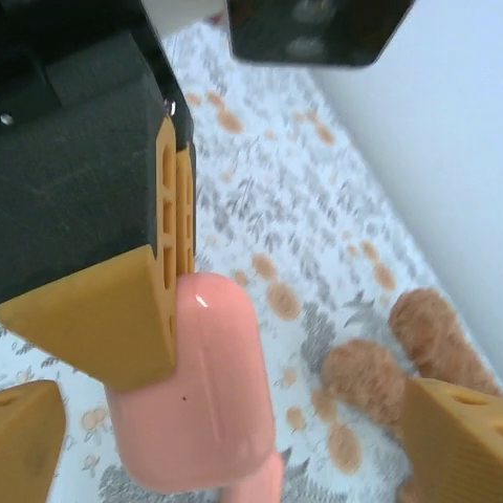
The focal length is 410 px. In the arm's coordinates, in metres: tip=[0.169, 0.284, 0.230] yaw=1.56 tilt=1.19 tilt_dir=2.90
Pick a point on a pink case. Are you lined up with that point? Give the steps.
Pink case: pixel (198, 430)
Spot straight below the gripper: (199, 420)
Gap right in the picture: about 0.002 m
Gap up in the picture: about -0.001 m
Picture right, in the arm's axes = (cos(yaw), sin(yaw)) = (cos(1.56), sin(1.56)) = (0.011, 1.000)
Picture up, in the arm's axes = (-sin(yaw), cos(yaw)) = (-1.000, 0.011)
Move = gap right * picture right + gap up * picture up = 0.002 * (0.011, 1.000) + (-0.001) * (-1.000, 0.011) = (0.001, 0.002) m
Target = tip + move = (0.169, 0.284) + (0.001, 0.002) = (0.170, 0.286) m
Distance to move = sqrt(0.001^2 + 0.002^2) = 0.002 m
Lined up (within 0.02 m)? 0.002 < 0.02, so yes
